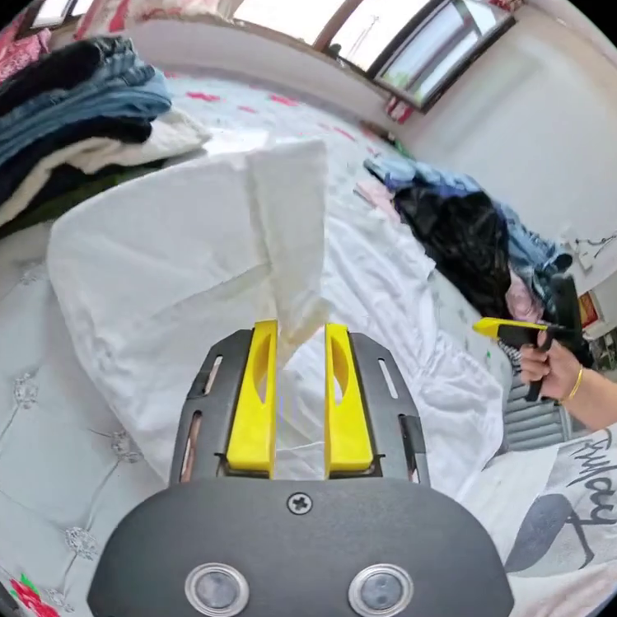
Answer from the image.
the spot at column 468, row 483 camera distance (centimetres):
26.6
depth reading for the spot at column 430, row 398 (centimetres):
30.7
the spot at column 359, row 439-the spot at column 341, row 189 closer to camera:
spot at column 359, row 439
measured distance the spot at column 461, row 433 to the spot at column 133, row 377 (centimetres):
49.2
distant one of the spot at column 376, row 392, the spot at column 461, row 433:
spot at column 461, row 433
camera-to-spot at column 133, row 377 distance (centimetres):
17.2
